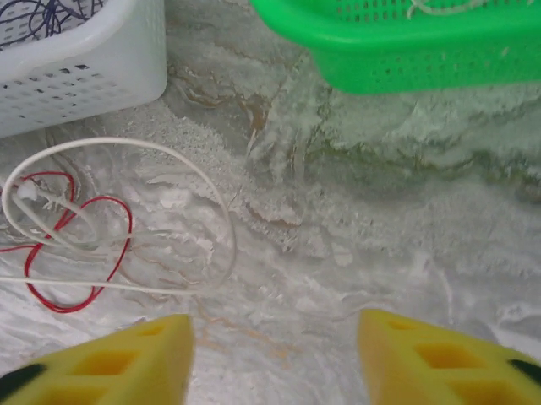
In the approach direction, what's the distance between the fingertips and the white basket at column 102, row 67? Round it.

14 centimeters.

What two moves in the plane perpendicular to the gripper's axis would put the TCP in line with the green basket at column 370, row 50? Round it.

4 centimeters right, 7 centimeters up.

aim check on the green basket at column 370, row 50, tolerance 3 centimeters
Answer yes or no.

No.

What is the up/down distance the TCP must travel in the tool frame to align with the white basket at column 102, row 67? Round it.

6 centimeters up.

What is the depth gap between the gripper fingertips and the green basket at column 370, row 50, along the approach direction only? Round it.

8 centimeters.

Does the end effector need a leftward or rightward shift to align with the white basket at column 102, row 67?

Left.

